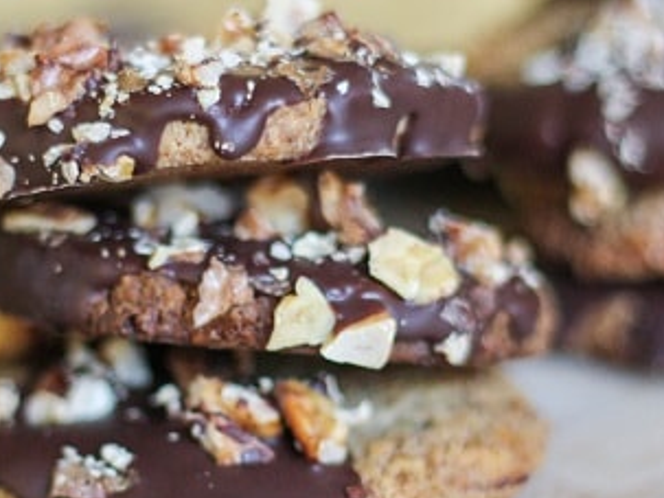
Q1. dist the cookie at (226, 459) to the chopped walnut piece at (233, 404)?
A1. 0.7 centimeters

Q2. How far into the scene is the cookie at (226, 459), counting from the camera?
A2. 33.8 centimeters

